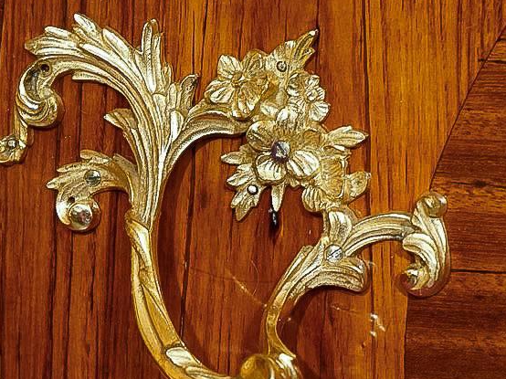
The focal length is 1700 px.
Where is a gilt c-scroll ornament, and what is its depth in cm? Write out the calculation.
Position in the image: (258, 173)
Opposite edges: (36, 38), (427, 296)
Apparent size = √((427 − 36)² + (296 − 38)²) = 468 px
Actual size ≈ 15.0 cm
Distance = focal length × actual size ÷ apparent size = 1700 × 15.0 ÷ 468 = 54.5 cm
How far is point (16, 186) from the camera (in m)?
0.57
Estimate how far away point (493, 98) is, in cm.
52.3
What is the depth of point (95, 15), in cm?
56.1
